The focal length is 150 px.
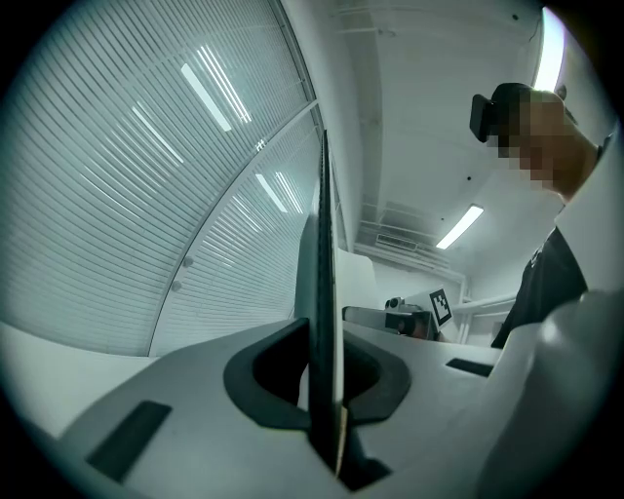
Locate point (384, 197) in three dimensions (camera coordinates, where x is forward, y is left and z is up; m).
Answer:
(3.259, -1.748, 1.268)

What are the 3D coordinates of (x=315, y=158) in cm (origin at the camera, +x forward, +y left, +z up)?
(123.8, -2.6, 84.7)

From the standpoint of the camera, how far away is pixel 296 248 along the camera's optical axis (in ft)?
4.443

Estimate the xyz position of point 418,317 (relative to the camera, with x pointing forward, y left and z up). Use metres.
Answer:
(0.162, -0.143, -0.091)

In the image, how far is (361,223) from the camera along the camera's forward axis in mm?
4376

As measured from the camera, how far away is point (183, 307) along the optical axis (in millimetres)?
501

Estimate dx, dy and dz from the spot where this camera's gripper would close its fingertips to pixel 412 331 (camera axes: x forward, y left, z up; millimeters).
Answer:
(48, -125, -56)

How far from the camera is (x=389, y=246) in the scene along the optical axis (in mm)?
4044

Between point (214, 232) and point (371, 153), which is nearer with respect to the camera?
point (214, 232)

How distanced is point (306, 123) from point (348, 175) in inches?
51.64

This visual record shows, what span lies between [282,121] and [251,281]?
1.063m

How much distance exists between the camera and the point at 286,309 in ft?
4.868

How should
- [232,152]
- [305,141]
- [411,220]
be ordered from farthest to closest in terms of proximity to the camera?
[411,220] > [305,141] > [232,152]

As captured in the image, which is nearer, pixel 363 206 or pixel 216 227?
pixel 216 227

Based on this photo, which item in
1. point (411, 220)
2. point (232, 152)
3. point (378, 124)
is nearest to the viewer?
point (232, 152)

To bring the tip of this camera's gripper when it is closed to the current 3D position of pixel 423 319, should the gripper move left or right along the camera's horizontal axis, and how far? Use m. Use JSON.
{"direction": "right", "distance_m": 0.142}

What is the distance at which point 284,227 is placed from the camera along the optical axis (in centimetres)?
110.5

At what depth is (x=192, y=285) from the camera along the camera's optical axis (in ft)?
1.757

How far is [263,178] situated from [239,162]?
0.608 ft

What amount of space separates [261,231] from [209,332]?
670 millimetres

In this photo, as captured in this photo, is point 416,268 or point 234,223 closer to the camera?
point 234,223

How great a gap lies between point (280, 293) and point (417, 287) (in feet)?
15.058

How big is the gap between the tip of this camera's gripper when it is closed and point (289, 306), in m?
1.552

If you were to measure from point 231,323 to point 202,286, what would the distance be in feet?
1.185

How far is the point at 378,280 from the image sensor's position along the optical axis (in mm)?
4161

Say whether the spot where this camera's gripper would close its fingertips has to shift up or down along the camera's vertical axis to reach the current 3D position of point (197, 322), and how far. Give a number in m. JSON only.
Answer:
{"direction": "down", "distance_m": 0.306}

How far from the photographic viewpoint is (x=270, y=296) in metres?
1.155
